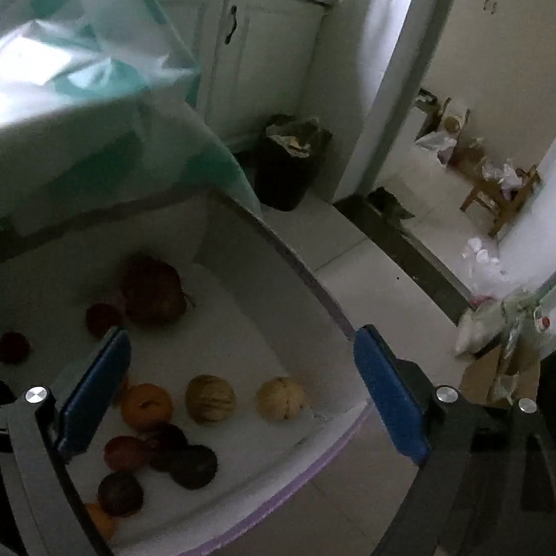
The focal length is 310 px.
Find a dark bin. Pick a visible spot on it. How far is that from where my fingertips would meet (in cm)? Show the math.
Where the fingertips would meet: pixel (246, 333), depth ≈ 12.9 cm
Dark bin: pixel (285, 175), depth ≈ 105.3 cm
Ahead = object depth − fingertip depth = 105.3 − 12.9 = 92.4 cm
Right of the fingertips ≈ 14.3 cm
Down from the fingertips ≈ -28.3 cm
Total distance = √(ahead² + right² + down²) = √(92.4² + 14.3² + (-28.3)²) = 97.7 cm
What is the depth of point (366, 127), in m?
1.032
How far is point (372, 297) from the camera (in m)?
0.975
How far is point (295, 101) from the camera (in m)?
1.186
